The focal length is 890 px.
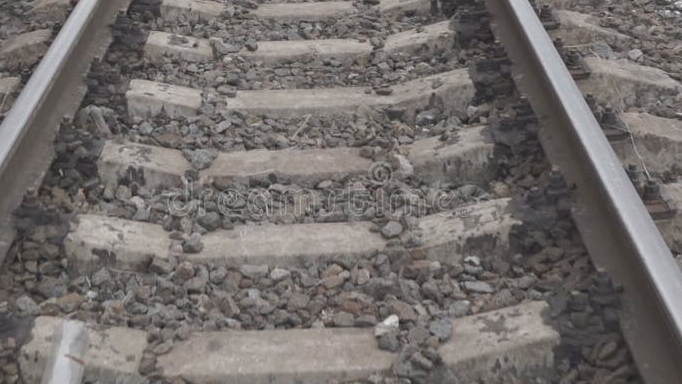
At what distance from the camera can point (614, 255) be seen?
2675 millimetres

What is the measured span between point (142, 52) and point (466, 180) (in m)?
1.77

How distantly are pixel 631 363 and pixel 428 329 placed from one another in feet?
1.86

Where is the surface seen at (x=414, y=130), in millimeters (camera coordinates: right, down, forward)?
(312, -261, 3784)

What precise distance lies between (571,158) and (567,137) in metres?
0.12

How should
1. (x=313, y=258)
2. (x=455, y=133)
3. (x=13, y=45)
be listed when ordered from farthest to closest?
(x=13, y=45), (x=455, y=133), (x=313, y=258)

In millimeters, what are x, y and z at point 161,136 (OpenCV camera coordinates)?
(-736, -228, 3634)

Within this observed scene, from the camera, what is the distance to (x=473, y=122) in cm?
374

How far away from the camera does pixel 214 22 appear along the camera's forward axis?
186 inches

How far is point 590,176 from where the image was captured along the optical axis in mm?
2965

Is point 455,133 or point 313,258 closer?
point 313,258

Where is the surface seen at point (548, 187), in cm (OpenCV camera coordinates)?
(69, -2, 299)

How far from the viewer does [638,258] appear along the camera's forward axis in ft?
8.29

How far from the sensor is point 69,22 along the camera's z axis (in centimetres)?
405

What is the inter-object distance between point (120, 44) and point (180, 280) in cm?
177

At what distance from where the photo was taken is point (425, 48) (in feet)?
14.4

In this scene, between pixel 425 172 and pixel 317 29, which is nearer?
pixel 425 172

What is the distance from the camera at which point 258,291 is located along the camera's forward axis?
286 centimetres

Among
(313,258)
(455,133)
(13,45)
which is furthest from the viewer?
(13,45)

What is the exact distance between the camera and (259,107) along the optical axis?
3.89 metres

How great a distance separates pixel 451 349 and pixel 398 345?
0.50 feet

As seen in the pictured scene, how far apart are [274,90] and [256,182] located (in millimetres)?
770

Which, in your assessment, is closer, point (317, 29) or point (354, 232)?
point (354, 232)
